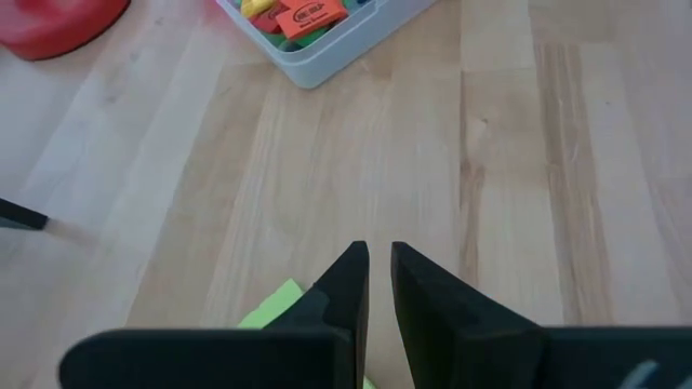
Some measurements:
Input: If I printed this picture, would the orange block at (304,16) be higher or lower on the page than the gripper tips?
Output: Higher.
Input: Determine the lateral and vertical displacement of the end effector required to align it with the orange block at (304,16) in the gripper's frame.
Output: Left by 1.7 inches, then up by 3.6 inches.
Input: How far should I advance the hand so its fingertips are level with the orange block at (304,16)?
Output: 7.3 inches.
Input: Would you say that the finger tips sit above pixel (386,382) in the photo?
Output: Yes.
